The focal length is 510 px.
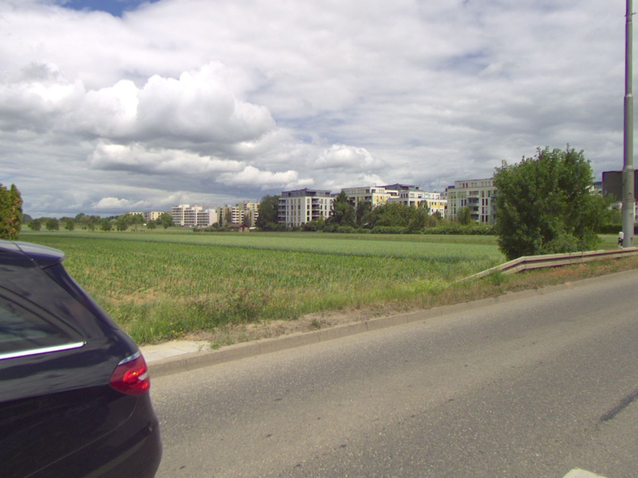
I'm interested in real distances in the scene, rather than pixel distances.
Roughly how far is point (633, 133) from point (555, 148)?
27.9 ft

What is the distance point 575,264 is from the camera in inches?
624

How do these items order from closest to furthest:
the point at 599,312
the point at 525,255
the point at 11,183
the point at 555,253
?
the point at 599,312 < the point at 555,253 < the point at 525,255 < the point at 11,183

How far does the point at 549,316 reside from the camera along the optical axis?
889cm

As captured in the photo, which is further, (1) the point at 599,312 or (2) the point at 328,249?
(2) the point at 328,249

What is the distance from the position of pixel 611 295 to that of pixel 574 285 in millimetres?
1662

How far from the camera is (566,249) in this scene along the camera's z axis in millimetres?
15779

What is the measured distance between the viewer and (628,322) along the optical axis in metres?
8.64

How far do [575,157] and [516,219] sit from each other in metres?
2.37

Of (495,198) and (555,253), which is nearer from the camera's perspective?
(555,253)

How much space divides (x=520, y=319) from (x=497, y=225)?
872 cm

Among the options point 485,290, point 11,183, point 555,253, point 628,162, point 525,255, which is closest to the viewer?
point 485,290

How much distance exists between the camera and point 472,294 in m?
9.82

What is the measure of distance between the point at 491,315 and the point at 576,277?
606cm

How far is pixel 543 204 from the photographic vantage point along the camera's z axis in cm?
1529

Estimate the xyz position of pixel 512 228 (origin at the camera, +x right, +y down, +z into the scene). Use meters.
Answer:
(5.52, -0.32, 16.02)

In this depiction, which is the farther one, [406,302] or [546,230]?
[546,230]

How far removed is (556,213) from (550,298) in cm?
559

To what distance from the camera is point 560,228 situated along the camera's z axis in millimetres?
15742

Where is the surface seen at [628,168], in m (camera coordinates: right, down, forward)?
(12.12, -2.75, 22.49)

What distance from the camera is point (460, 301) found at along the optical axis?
9.30 meters

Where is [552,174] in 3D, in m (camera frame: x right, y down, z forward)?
(6.39, -1.75, 15.42)

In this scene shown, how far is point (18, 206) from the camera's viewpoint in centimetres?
2020
